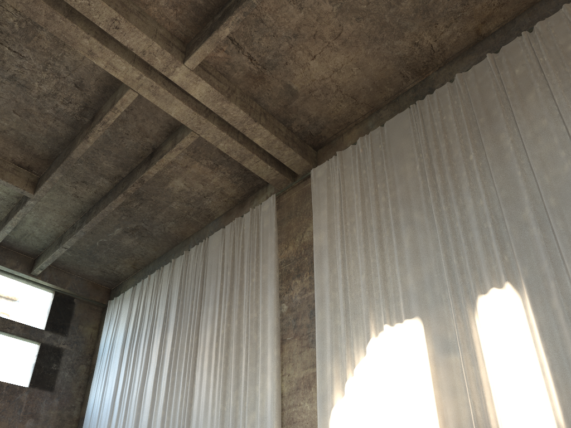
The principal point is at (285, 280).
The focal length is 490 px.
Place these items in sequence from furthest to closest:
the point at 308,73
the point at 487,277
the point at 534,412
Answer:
the point at 308,73 > the point at 487,277 > the point at 534,412

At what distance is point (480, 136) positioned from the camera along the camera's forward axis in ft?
25.8

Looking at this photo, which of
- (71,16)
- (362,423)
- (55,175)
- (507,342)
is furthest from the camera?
(55,175)

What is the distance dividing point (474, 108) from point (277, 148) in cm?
398

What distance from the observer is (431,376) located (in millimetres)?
6819

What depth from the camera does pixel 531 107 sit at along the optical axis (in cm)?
736

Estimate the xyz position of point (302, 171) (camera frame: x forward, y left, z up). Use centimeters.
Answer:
(1095, -38, 242)

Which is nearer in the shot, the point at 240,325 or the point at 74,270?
the point at 240,325

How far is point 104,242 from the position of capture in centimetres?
1425

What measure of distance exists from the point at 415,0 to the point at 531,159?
137 inches

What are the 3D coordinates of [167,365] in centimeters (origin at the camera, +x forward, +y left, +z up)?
(1184, 285, -206)

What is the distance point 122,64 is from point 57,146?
340cm

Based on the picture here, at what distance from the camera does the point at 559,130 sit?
6864 mm

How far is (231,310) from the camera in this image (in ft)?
35.8

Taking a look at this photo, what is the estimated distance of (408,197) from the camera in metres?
8.42

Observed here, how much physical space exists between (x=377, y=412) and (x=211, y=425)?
13.1 ft

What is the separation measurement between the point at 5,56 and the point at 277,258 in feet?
21.0

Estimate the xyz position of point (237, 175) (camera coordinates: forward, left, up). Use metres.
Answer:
(11.84, 1.15, 2.52)

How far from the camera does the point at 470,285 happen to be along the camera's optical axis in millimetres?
6969

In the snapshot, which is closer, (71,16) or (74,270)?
(71,16)

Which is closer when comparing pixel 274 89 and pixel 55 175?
pixel 274 89

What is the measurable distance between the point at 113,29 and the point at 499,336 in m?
7.63

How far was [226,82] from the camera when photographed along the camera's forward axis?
9.47 m
